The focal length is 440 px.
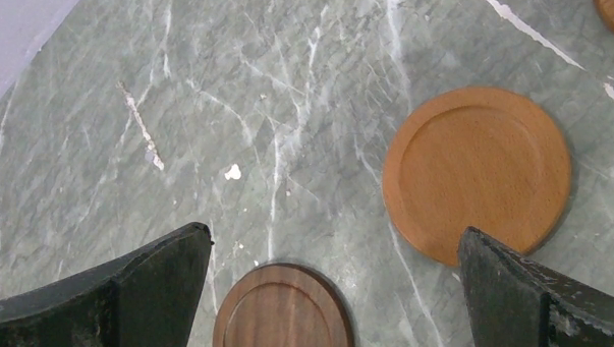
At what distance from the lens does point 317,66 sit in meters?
0.277

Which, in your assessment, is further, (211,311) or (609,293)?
(211,311)

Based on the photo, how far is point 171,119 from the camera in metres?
0.334

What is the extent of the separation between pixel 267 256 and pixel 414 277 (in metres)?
0.091

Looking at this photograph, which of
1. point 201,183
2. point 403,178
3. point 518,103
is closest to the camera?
point 518,103

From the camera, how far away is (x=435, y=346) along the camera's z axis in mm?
204

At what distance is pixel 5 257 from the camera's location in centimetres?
40.1

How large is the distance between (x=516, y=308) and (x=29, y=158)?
44.0 centimetres

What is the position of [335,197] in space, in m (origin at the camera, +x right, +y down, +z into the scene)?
(0.017, 0.014, 0.250)

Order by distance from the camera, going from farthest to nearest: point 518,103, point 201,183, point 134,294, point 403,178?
point 201,183 → point 403,178 → point 518,103 → point 134,294

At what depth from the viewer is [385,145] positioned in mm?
241

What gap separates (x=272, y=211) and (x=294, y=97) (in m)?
0.073

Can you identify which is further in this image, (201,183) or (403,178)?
(201,183)

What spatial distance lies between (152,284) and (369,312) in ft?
0.465

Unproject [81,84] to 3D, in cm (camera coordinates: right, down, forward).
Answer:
(-19.4, -7.7, 40.1)

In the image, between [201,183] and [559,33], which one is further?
[201,183]

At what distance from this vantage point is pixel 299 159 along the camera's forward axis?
0.268 metres

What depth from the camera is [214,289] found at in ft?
0.915

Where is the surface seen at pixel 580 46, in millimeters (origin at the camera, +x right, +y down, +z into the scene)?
(132, -62, 200)

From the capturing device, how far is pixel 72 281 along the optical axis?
0.099 meters

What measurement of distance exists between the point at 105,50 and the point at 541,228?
37.0 cm

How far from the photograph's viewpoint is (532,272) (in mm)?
96

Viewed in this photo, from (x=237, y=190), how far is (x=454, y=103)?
0.476 ft
